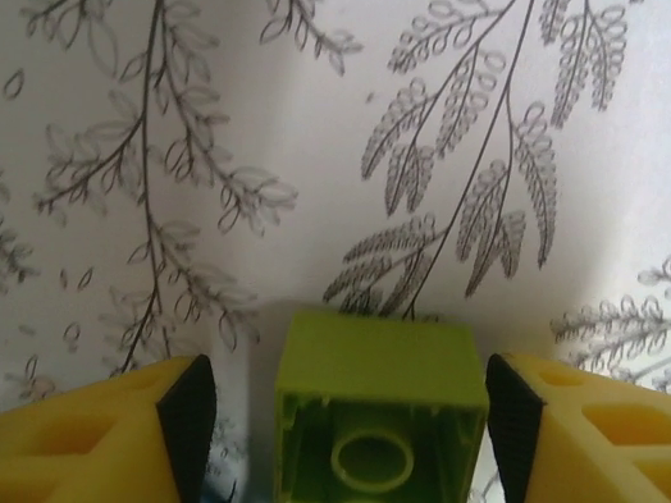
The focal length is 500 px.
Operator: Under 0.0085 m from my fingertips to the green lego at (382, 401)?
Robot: no
